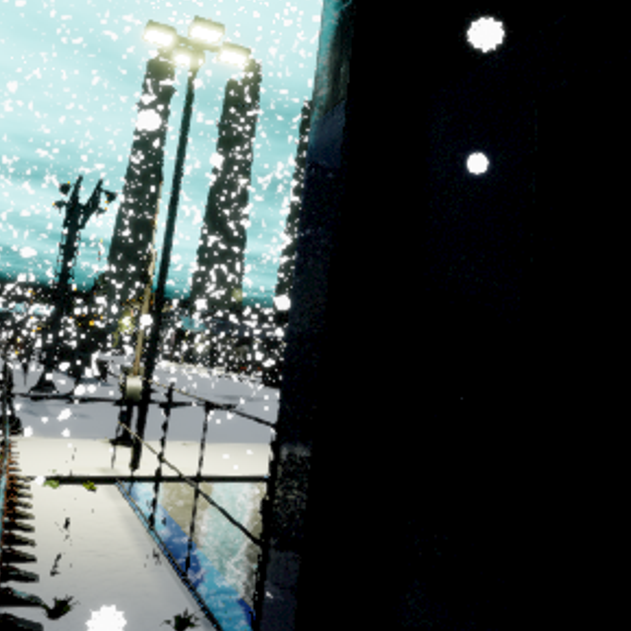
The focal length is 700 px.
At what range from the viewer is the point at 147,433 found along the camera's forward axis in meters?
24.8

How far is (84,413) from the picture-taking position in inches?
1169

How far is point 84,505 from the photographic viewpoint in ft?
42.5

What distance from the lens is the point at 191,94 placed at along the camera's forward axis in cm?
1625

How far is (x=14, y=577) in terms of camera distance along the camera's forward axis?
8440mm

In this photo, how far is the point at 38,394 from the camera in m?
34.0

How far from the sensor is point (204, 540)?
11023 millimetres
